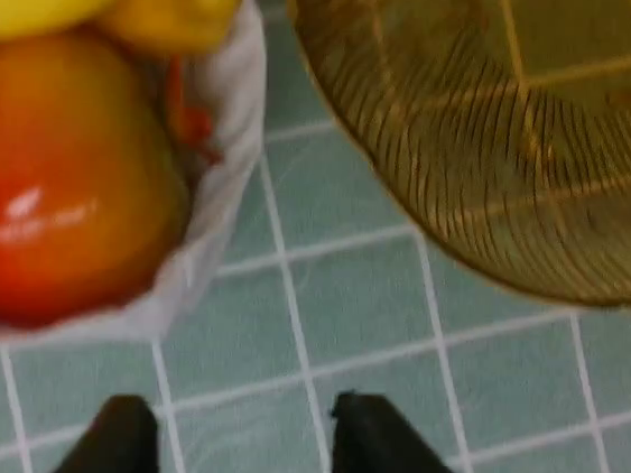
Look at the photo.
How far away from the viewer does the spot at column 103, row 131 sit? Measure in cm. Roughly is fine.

24 centimetres.

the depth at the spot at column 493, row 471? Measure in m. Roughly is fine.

0.35 metres.

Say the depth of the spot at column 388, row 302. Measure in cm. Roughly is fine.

35 centimetres.

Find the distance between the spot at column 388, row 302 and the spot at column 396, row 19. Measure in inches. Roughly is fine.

4 inches.

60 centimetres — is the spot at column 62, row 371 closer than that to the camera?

Yes.

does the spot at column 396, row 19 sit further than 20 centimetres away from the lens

Yes.

